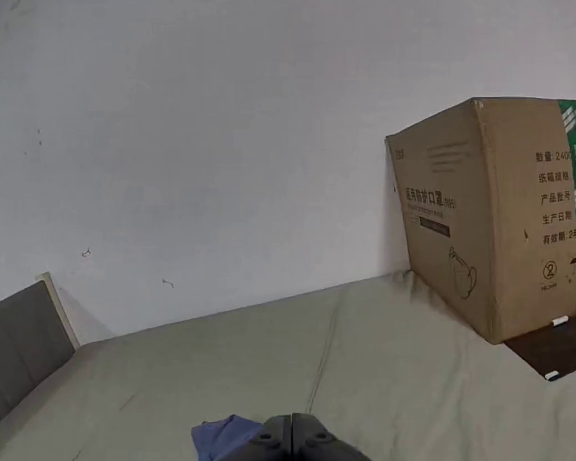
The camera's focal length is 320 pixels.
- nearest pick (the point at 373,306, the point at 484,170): point at 484,170
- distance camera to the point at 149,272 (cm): 116.8
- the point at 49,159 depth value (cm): 110.2
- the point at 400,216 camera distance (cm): 112.0
